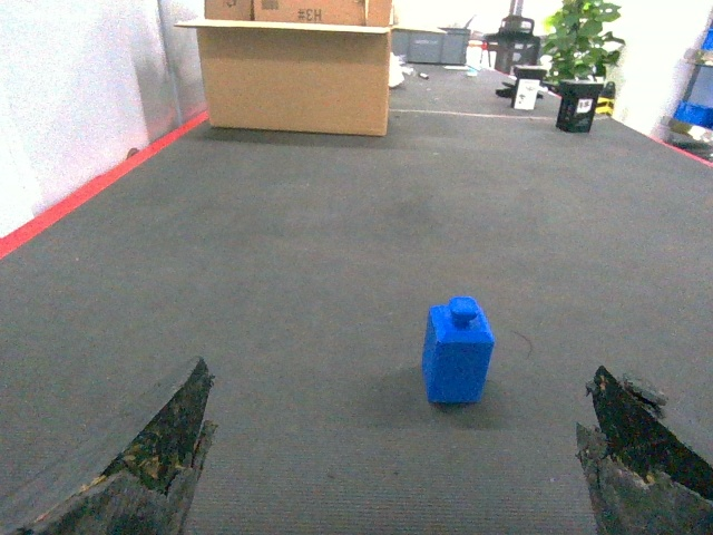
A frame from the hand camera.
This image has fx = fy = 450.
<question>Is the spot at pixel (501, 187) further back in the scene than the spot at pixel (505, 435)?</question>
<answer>Yes.</answer>
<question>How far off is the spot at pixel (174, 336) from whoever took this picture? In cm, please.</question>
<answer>44.5</answer>
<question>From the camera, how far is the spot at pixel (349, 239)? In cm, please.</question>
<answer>64.4</answer>
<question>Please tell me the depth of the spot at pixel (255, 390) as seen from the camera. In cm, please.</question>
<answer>38.6</answer>
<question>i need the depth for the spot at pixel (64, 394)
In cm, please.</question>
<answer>37.6</answer>
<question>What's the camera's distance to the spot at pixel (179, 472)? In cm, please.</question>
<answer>8.4</answer>
